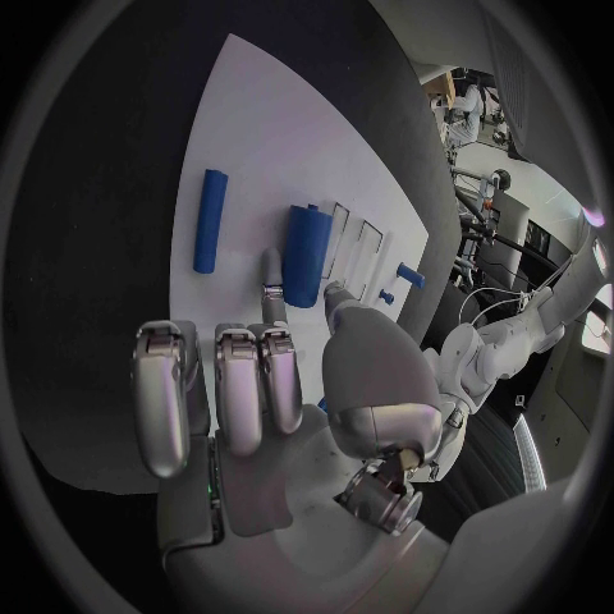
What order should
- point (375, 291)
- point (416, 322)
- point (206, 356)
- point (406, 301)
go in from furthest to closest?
point (416, 322) > point (406, 301) > point (375, 291) > point (206, 356)

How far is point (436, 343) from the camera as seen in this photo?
1.08m

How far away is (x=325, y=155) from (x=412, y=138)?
0.563 feet

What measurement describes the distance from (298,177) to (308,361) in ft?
0.52

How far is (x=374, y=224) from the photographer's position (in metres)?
0.18

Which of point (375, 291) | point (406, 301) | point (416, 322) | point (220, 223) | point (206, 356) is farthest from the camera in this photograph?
point (416, 322)

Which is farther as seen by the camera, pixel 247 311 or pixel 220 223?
pixel 247 311

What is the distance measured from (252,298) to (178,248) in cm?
6.5

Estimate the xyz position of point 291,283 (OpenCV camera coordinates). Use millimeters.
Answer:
(-9, -12, 124)

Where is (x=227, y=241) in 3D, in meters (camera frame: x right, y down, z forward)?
(-0.053, -0.035, 0.108)

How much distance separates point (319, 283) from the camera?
128 mm

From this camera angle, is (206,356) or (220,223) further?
(206,356)

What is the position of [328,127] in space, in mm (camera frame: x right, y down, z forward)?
(21, -117, 111)

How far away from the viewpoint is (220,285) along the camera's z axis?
118 millimetres

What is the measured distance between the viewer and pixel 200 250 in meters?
0.09

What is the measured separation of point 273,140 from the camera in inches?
3.81

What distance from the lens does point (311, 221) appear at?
0.361ft

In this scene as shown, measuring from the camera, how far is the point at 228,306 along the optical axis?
0.13 metres

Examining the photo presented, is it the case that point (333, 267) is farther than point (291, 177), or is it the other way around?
point (333, 267)

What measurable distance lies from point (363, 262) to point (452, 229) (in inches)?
19.20

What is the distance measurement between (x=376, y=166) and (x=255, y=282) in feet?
0.52

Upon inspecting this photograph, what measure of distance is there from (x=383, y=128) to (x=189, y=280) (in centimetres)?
22.6

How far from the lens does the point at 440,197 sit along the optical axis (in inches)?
10.90
